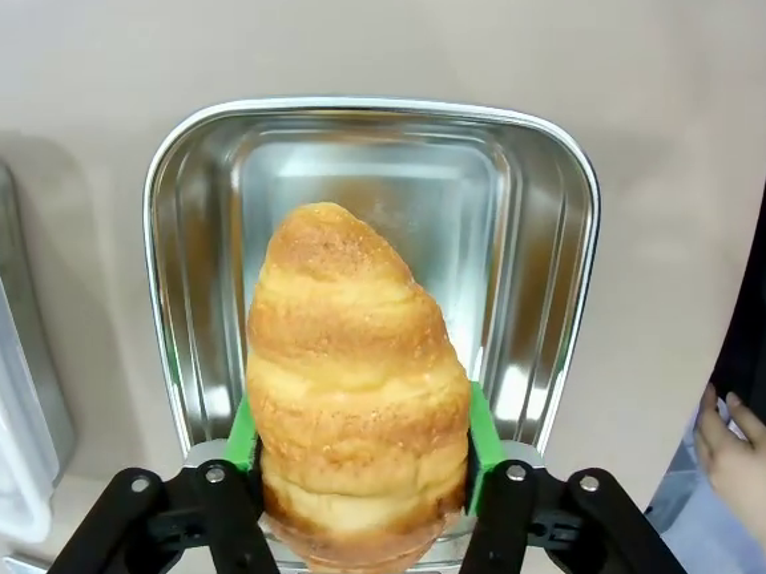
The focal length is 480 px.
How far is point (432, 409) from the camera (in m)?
0.100
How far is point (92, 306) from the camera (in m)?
0.193
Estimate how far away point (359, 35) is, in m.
0.156
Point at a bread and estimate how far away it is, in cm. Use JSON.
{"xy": [359, 393], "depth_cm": 9.8}
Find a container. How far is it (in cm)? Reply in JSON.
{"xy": [5, 440], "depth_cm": 14.7}
